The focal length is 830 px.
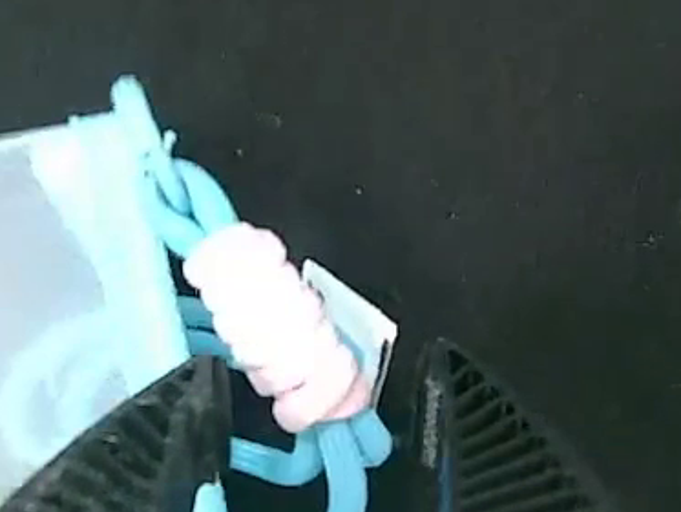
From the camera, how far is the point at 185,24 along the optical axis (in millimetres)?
168

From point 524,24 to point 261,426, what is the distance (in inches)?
4.06

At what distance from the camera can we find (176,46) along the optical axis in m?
0.17

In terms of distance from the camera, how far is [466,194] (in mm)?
177

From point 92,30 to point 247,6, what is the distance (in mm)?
32

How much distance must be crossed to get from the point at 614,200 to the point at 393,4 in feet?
0.21

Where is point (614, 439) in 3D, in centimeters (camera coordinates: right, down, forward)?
(5.9, 4.0, 18.3)

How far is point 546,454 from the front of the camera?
0.353ft

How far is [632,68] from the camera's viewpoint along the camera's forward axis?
7.39 inches

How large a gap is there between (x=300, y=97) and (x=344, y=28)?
1.8cm

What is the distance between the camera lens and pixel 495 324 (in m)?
0.18

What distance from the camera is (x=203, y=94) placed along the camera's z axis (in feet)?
0.55

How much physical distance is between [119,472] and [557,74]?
12.8cm

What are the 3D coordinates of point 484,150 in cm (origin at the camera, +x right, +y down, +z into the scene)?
(3.1, -2.2, 17.9)

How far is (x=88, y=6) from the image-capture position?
16.4 centimetres

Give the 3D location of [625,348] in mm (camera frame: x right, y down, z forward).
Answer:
(62, 20, 184)

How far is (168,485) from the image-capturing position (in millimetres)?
107
